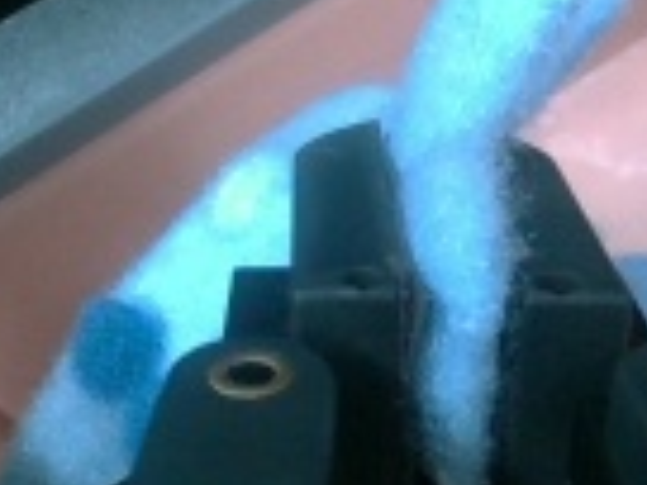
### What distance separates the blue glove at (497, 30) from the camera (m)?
0.102 metres

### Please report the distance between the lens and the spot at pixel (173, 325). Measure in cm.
10.0 centimetres

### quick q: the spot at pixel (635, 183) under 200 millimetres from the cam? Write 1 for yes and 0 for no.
0

